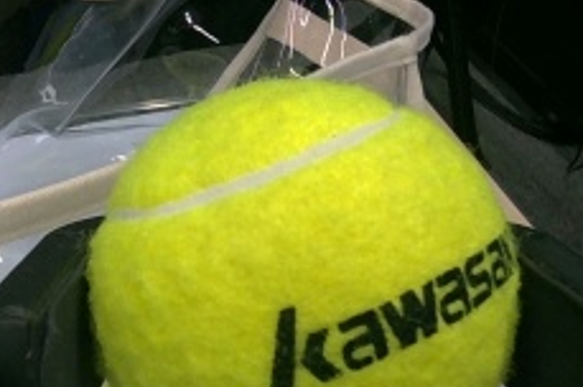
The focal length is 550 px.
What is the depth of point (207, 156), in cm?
7.4
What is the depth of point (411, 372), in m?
0.070
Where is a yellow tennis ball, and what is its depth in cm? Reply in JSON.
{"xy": [306, 299], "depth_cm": 6.7}
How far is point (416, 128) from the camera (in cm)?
7.7
